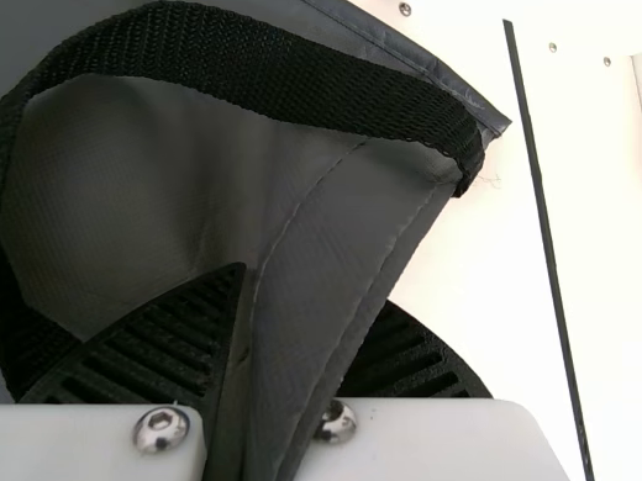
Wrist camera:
Seen from the camera, the surface at (510, 168) lies at a depth of 526 mm.
As the crow flies, the surface at (574, 357) to the surface at (510, 168) is 222 mm.
The surface at (531, 267) lies at roughly 520 mm from the camera.
